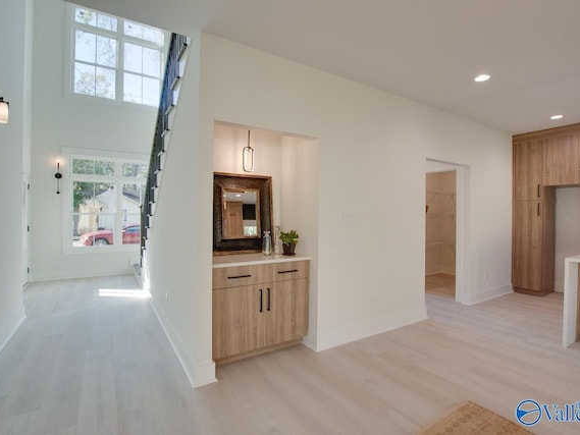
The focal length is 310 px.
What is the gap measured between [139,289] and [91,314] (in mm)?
1332

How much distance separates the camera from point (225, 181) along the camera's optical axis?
329cm

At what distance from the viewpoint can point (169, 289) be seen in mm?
3331

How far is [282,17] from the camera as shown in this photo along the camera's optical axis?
7.31 ft

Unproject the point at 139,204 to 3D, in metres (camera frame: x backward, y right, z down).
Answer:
(-7.11, -3.49, -0.31)

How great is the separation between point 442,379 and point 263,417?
4.92 ft

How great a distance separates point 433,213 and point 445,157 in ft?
11.2

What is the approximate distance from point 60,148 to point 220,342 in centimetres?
576

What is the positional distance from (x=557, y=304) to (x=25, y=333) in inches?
277

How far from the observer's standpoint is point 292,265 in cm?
302

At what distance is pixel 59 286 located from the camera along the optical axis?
5428 mm

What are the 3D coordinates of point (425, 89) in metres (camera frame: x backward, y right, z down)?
(-3.45, 1.51, -1.43)

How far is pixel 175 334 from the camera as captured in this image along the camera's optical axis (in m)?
3.01

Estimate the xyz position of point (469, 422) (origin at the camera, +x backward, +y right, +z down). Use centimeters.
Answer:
(-196, 114, 130)

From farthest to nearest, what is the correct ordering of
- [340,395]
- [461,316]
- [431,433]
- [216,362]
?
[461,316] > [216,362] > [340,395] > [431,433]

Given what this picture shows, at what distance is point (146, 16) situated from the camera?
2.24m

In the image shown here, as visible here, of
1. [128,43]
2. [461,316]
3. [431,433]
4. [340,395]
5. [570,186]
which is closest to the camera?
[431,433]

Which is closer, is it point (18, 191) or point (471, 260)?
point (18, 191)

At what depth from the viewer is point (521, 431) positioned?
1.88 m

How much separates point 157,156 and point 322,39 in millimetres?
2700

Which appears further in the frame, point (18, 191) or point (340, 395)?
point (18, 191)

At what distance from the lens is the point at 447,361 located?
2.84m

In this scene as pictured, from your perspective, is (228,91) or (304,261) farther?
(304,261)
